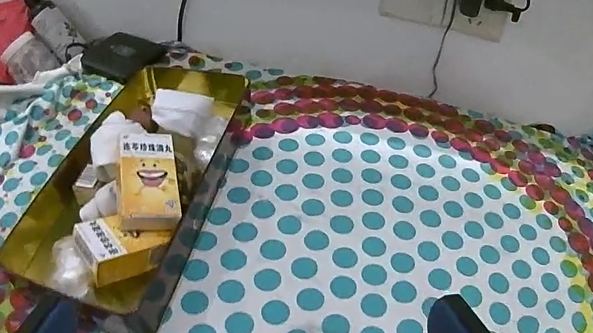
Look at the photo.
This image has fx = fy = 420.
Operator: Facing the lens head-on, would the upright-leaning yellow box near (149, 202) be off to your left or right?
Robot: Right
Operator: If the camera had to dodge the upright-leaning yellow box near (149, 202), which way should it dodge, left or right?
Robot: Right
